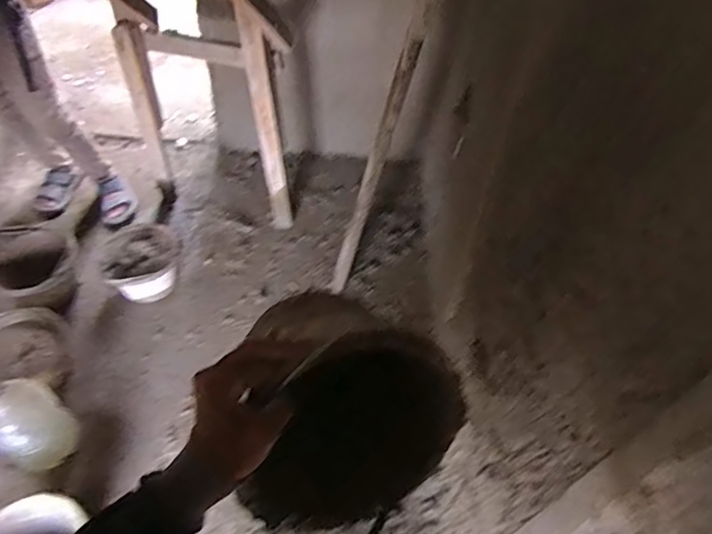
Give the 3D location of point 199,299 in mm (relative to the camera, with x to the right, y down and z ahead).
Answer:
(-494, 102, 1734)

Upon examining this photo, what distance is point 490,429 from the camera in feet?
3.393

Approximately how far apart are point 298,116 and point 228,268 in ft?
2.229

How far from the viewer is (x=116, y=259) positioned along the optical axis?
64.55 inches

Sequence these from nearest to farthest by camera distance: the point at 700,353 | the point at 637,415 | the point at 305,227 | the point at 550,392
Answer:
the point at 700,353, the point at 637,415, the point at 550,392, the point at 305,227

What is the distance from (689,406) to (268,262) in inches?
59.97

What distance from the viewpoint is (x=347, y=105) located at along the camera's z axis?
2103mm

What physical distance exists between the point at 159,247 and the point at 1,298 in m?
0.441

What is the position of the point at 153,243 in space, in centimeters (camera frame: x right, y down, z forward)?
(-61.9, -7.2, 167.8)

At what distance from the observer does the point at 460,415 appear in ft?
1.840

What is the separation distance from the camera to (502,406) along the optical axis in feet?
3.155

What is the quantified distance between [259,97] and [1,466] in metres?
1.161

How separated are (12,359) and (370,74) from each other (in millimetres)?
1475

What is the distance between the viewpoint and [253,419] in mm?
453

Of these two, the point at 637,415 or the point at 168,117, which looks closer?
the point at 637,415

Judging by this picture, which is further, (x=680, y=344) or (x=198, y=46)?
(x=198, y=46)

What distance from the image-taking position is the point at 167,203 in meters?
1.974

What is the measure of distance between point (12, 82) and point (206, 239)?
2.318 feet

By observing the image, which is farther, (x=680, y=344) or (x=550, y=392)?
(x=550, y=392)

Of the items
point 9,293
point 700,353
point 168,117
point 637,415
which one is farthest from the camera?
point 168,117

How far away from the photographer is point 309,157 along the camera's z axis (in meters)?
2.074

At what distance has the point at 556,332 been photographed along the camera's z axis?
772mm

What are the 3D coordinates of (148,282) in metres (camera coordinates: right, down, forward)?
(-0.612, 0.046, 1.618)
